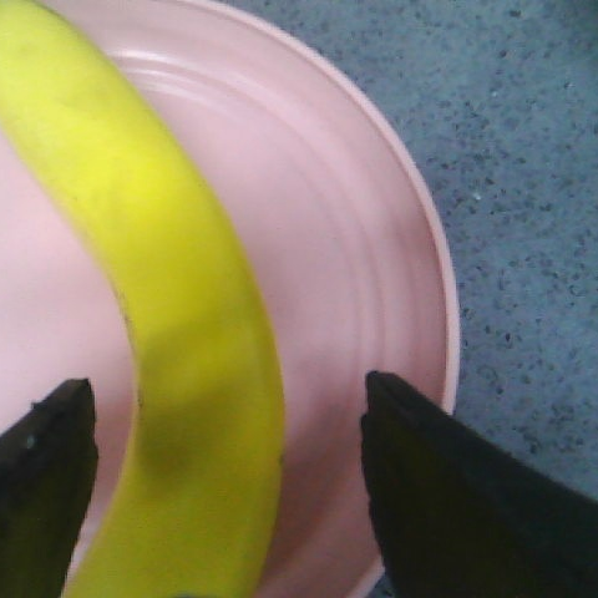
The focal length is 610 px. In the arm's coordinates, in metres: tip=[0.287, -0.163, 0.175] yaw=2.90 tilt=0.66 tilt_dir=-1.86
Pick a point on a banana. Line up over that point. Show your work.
Banana: at (186, 526)
Where the gripper would land: (218, 450)
Gap right in the image ≈ -0.006 m
Gap up in the image ≈ -0.016 m
Image right, in the arm's axes = (cos(yaw), sin(yaw)) = (cos(2.90), sin(2.90)) = (-0.971, 0.239)
Image up, in the arm's axes = (-sin(yaw), cos(yaw)) = (-0.239, -0.971)
Move = gap right × image right + gap up × image up = -0.006 × (-0.971, 0.239) + (-0.016) × (-0.239, -0.971) = (0.010, 0.014) m
Target = tip + move = (0.287, -0.163) + (0.010, 0.014) = (0.297, -0.149) m
Length of the move = √(0.010² + 0.014²) = 0.017 m
Lined up already (within 0.02 m)? 0.017 < 0.02, so yes
